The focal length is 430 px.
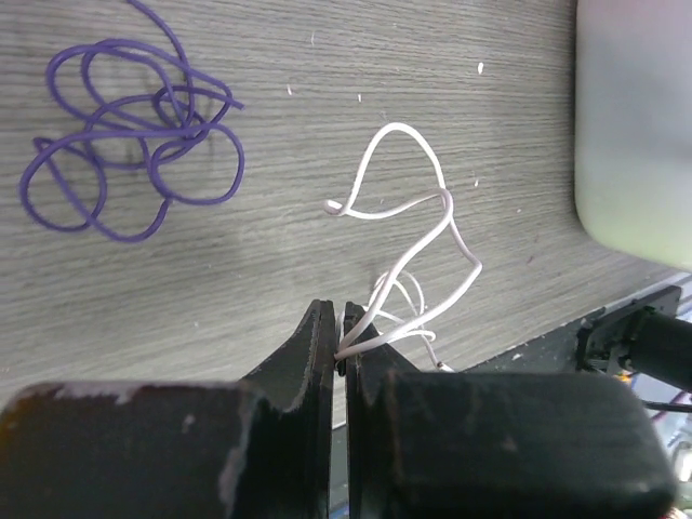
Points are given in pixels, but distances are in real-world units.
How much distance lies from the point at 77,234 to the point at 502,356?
27.9 centimetres

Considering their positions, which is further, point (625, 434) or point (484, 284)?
point (484, 284)

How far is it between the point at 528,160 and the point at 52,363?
26.9cm

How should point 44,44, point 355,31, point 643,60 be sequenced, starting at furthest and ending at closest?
1. point 643,60
2. point 355,31
3. point 44,44

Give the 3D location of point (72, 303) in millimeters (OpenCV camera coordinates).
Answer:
(-96, 14, 147)

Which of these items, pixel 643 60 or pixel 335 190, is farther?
pixel 643 60

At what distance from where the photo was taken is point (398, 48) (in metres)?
0.19

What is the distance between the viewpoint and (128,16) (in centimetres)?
13.4

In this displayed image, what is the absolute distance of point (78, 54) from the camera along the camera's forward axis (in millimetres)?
130

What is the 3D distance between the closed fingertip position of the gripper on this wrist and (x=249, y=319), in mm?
55

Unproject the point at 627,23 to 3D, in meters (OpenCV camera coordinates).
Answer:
(0.149, -0.127, 0.223)

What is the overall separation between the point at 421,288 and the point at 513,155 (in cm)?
10.1

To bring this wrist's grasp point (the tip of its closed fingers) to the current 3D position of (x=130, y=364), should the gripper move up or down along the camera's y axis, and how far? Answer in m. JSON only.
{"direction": "down", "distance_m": 0.022}

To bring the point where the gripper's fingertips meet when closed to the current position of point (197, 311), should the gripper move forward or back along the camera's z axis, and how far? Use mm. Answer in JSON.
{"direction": "forward", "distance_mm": 24}

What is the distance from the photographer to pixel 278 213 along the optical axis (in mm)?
182

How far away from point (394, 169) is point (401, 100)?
33 mm

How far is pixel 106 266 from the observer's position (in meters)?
0.15

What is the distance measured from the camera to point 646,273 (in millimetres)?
423

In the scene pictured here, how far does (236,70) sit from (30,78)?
6.4 cm

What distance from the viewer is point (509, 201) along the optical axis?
269 millimetres

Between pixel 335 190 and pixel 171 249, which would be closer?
pixel 171 249

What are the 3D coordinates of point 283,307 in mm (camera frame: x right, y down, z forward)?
(-29, 21, 196)

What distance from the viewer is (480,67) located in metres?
0.23

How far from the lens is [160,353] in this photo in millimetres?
169

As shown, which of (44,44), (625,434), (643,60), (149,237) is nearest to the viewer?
(625,434)

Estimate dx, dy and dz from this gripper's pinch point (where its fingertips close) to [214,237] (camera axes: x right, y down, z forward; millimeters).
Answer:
(-49, -28, 20)

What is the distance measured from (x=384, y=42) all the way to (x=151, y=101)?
104mm
